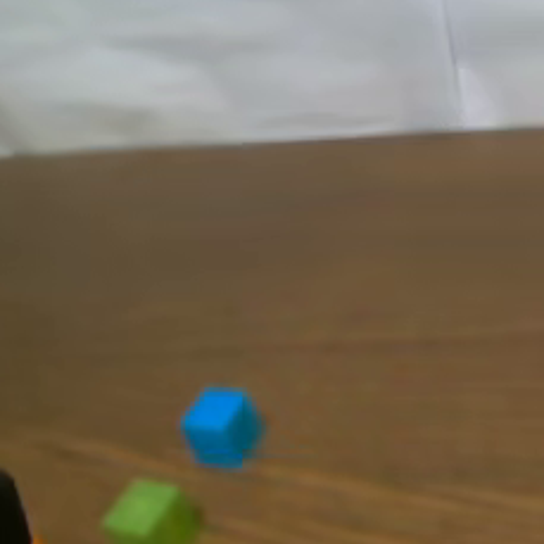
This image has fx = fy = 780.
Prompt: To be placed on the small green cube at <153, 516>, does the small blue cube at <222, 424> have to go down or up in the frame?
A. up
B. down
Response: B

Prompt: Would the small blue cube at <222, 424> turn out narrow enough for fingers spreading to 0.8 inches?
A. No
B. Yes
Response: A

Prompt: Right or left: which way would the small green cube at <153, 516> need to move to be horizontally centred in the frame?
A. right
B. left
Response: A

